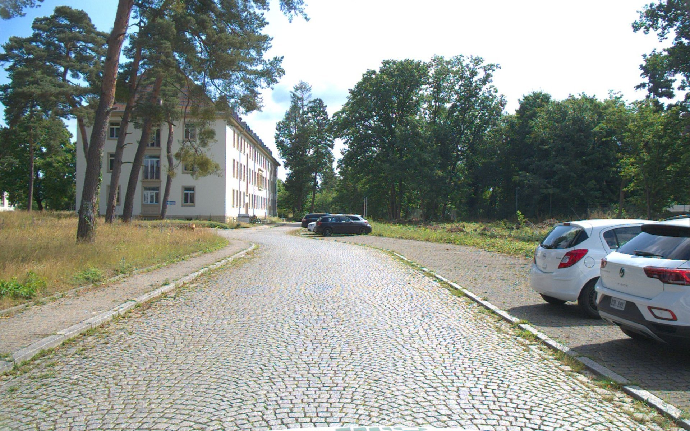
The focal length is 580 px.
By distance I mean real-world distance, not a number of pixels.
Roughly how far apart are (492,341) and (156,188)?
6327 cm

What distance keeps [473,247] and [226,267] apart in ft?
47.6

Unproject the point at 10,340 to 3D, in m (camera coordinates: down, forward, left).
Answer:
(1.48, 7.00, 4.10)

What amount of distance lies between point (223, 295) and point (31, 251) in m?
6.51

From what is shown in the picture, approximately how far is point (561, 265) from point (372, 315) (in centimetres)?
315

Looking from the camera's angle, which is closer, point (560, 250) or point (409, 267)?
point (560, 250)

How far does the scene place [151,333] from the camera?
25.2 feet

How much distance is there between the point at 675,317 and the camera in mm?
6030

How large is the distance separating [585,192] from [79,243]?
67.3 metres

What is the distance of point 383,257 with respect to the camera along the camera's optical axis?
72.8 ft

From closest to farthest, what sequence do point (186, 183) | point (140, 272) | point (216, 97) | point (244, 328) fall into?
1. point (244, 328)
2. point (140, 272)
3. point (216, 97)
4. point (186, 183)

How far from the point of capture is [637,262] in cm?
662

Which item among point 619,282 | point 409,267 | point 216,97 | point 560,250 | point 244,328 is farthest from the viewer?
point 216,97

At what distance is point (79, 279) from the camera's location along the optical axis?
11.4 metres

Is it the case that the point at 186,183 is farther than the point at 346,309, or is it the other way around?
the point at 186,183

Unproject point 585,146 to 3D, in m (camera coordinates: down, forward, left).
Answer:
(-8.02, 73.71, -29.88)

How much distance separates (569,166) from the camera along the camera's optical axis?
72.4m

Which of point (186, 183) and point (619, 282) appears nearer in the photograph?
point (619, 282)

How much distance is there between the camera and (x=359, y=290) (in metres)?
12.0

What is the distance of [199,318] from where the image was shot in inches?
351

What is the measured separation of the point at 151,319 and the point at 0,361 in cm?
294

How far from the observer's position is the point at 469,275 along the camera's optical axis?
1550 cm

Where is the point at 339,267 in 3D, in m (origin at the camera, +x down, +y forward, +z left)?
(1.57, 17.38, 0.34)
